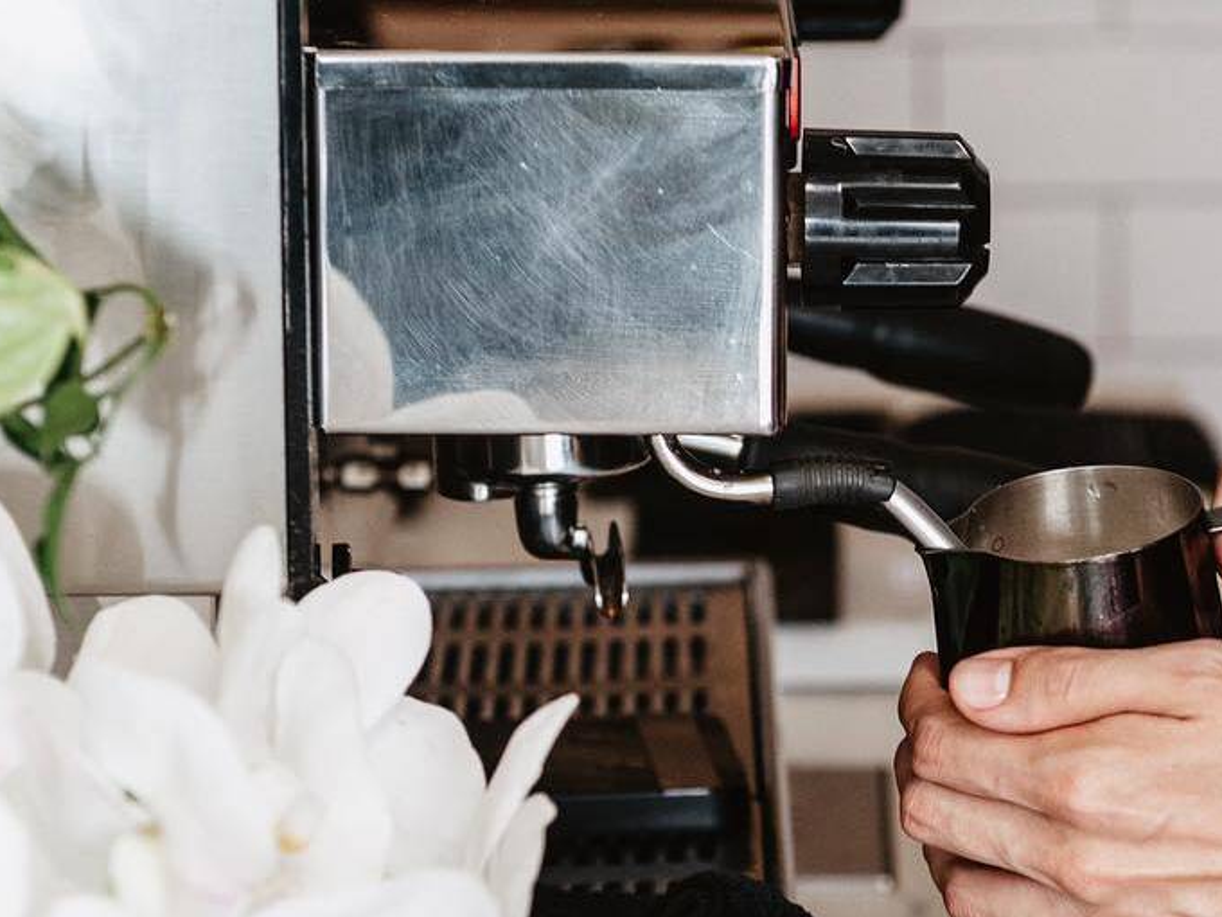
Query: In terms of depth, which comes first from the camera: the spot at pixel <1100, 694> or the spot at pixel <904, 910>? Return JSON.
Result: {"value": "spot at pixel <1100, 694>"}
Query: In terms of depth, which comes first from the camera: the stainless steel machine panel or the spot at pixel <586, 754>? Return JSON.
Result: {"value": "stainless steel machine panel"}
Query: How far is the steam wand from where the picture was taken (cm)? Return JSON.
Result: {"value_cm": 89.0}
Query: Estimate the distance from the camera to the spot at pixel <574, 328>. Give it in cm. Return JSON.
Result: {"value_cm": 81.6}
Query: Distance from the steam wand at <804, 486> to the spot at pixel <1100, 694> (cm)? Return JSON.
Result: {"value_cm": 11.0}
